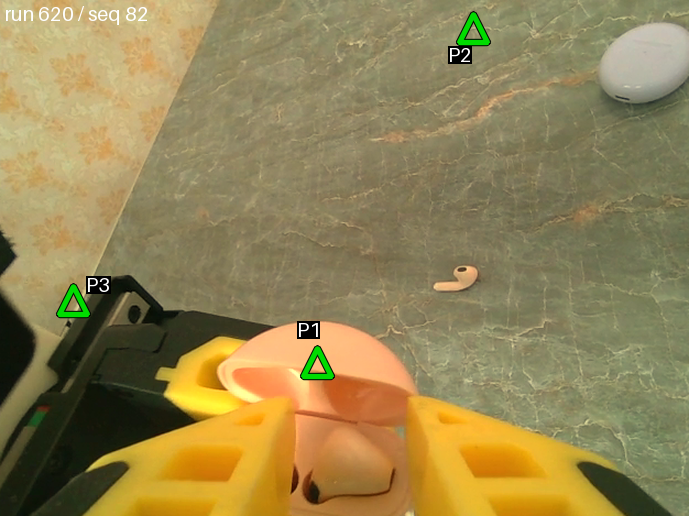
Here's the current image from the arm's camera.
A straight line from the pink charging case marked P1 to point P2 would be thirty-six centimetres long.
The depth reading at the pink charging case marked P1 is nine centimetres.
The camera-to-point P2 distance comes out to thirty-five centimetres.
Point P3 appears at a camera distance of sixty-five centimetres.
